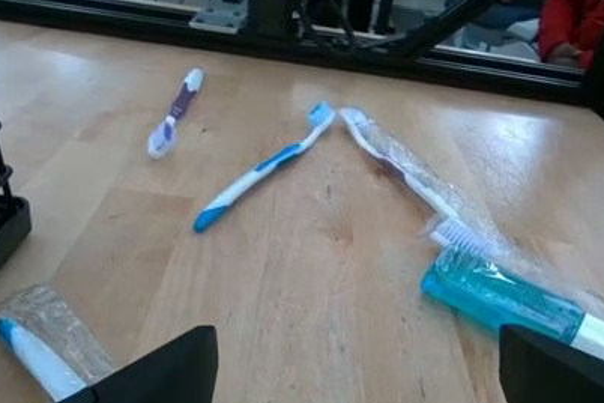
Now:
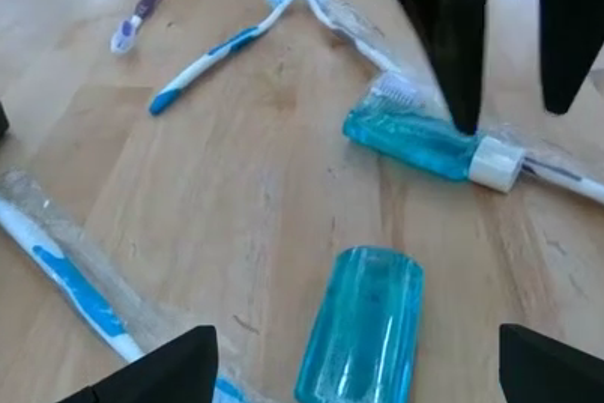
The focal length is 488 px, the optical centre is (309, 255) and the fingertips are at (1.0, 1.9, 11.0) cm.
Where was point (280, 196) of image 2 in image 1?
[356, 347]
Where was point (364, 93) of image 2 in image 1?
[426, 237]
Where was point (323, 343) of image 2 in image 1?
out of view
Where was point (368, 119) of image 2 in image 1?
[450, 276]
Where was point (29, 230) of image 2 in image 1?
[60, 375]
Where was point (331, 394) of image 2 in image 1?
out of view
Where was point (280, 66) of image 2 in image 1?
[327, 190]
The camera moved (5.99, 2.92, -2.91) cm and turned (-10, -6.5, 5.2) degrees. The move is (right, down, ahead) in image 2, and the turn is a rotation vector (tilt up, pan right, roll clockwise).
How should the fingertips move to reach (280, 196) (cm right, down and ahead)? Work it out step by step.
Same point in image 1: (356, 347)
Lens distortion: small
Without the rotation = (356, 347) rotated by (10, 6.5, -5.2) degrees = (416, 255)
Shift in x = 416 - 280 = 136 px
Pixels from centre = 416 - 309 = 107 px
Depth = (focal length * move right - pixels from centre * move ahead) / shift = (488 * 5.99 - 107 * (-2.91)) / 136 = (2923.12 - (-311.37)) / 136 = 3234.49 / 136 = 23.8 cm
Right of the camera = (x - centre x) * depth / focal length = (280 - 309) * 23.8 / 488 = -1.4 cm
Down from the camera = (y - centre y) * depth / focal length = (196 - 255) * 23.8 / 488 = -2.9 cm
From the fingertips = (right, down, depth) - fingertips = (-1.4, -2.9, 23.8) - (1.0, 1.9, 11.0) = (-2.4, -4.8, 12.8) cm
Between the fingers? no
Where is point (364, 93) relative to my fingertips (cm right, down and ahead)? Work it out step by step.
Same point in image 1: (426, 237)
Lens distortion: small
Without the rotation = (426, 237) rotated by (10, 6.5, -5.2) degrees = (484, 134)
Shift in x = 484 - 364 = 120 px
Pixels from centre = 484 - 309 = 175 px
Depth = (focal length * move right - pixels from centre * move ahead) / shift = (488 * 5.99 - 175 * (-2.91)) / 120 = (2923.12 - (-509.25)) / 120 = 3432.37 / 120 = 28.6 cm
Right of the camera = (x - centre x) * depth / focal length = (364 - 309) * 28.6 / 488 = 3.2 cm
Down from the camera = (y - centre y) * depth / focal length = (93 - 255) * 28.6 / 488 = -9.5 cm
From the fingertips = (right, down, depth) - fingertips = (3.2, -9.5, 28.6) - (1.0, 1.9, 11.0) = (2.2, -11.4, 17.6) cm
Between the fingers? no
